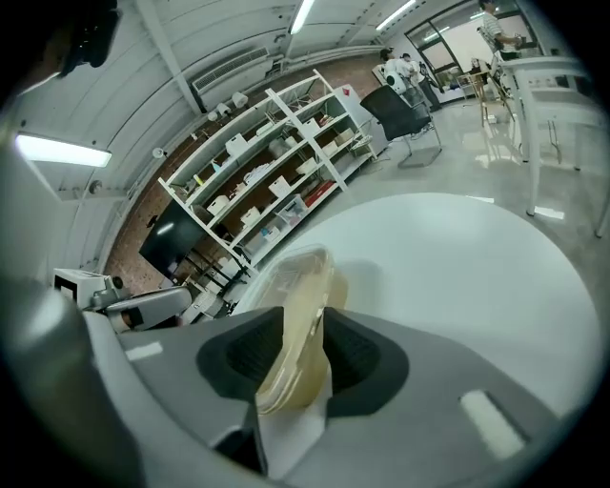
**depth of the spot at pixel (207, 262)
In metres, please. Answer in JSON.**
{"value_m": 2.092}

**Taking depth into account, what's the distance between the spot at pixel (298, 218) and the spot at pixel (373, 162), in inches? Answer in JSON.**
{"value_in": 68.1}

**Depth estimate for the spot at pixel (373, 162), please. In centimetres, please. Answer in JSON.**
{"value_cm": 229.0}

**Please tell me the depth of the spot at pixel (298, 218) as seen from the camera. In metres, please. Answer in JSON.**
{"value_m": 2.035}

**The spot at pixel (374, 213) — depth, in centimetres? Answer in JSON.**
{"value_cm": 22.7}

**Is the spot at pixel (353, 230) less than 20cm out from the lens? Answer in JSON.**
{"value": false}

